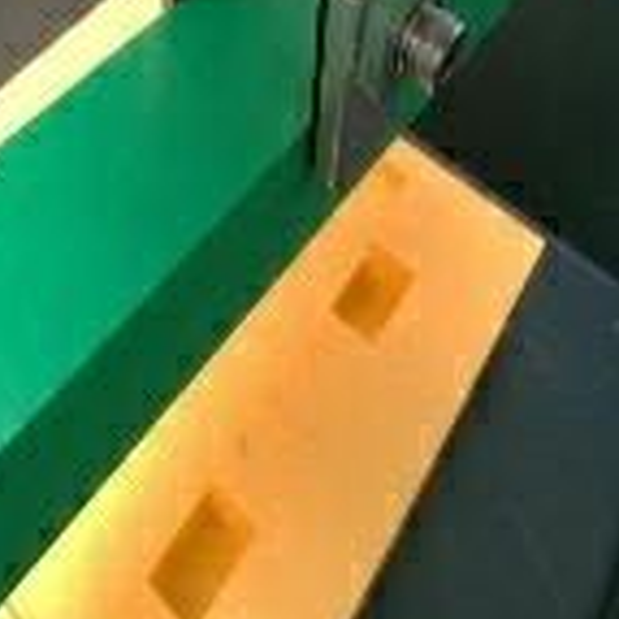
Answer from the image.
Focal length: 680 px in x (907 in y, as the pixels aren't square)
pixel column 422, row 179 observed depth (inches): 12
point-to-point distance pixel column 19, row 149–pixel column 335, row 335 (inches): 6
camera-to-pixel column 19, row 149 distance (inches): 4
